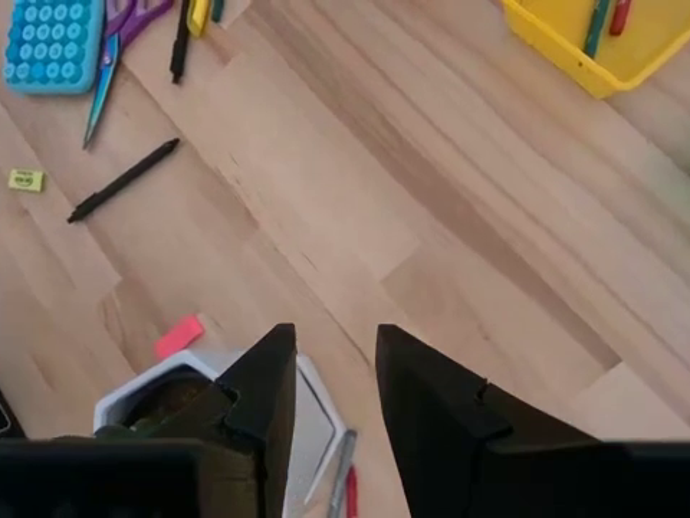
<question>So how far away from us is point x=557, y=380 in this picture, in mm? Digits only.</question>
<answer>348</answer>
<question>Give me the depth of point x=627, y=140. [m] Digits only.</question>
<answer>0.351</answer>
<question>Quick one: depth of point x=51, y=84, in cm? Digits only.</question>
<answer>43.9</answer>
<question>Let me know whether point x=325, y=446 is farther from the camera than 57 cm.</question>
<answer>No.</answer>
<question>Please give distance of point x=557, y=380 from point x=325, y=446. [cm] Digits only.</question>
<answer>17.6</answer>
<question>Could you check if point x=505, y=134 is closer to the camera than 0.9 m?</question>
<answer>Yes.</answer>
